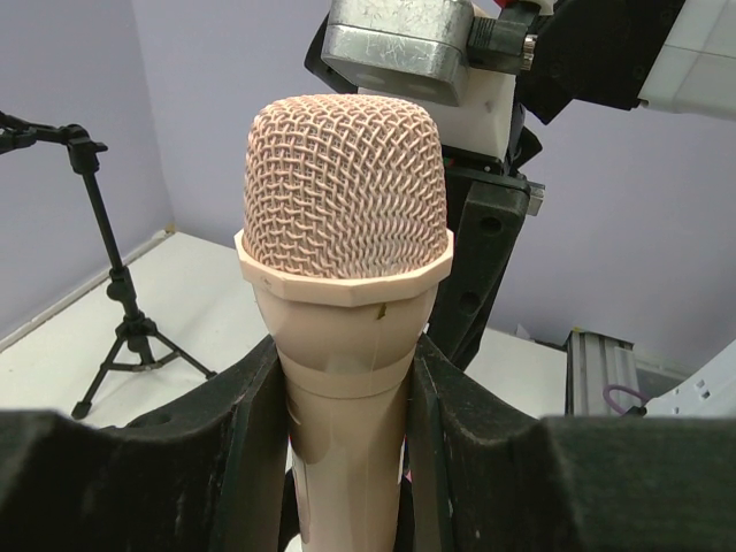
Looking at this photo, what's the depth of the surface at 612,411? 590 mm
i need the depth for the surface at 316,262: 85 mm
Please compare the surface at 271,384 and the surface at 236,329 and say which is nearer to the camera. the surface at 271,384
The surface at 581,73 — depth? 196 mm
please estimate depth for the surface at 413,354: 114 mm
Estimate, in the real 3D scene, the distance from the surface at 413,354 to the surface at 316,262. 42 mm
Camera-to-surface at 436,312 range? 184 mm
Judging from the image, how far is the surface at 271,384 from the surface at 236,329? 576 mm
